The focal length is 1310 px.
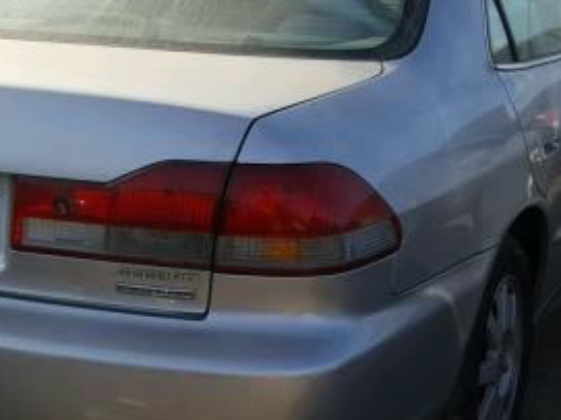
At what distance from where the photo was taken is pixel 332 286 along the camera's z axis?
2.64 m

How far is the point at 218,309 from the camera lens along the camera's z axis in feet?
8.56

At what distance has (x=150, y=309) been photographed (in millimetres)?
2626

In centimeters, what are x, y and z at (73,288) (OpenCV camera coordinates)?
(-42, 16, 266)

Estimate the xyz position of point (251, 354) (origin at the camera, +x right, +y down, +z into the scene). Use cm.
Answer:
(-6, 28, 258)

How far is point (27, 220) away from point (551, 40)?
2009 millimetres

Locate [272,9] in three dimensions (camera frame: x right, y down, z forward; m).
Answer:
(-0.02, -0.51, 3.34)

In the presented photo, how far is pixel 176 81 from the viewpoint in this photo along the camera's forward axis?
9.34 feet

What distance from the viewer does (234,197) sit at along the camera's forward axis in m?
2.57

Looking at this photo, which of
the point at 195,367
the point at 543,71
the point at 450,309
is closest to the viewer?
the point at 195,367

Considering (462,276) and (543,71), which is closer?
(462,276)

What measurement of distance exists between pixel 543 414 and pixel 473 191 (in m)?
1.29

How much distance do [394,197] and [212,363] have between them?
1.78 ft

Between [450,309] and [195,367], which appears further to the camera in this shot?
[450,309]

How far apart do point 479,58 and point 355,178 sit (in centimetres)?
84

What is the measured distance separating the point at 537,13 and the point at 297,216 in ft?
5.59

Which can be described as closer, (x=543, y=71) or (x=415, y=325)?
(x=415, y=325)

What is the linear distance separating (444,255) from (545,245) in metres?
0.88

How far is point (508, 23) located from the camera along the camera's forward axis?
3.68 metres

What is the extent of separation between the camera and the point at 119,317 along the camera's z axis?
8.60ft

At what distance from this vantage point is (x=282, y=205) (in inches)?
102

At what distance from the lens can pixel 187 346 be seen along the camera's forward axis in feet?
8.47

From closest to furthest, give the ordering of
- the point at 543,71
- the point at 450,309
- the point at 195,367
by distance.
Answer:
the point at 195,367 → the point at 450,309 → the point at 543,71
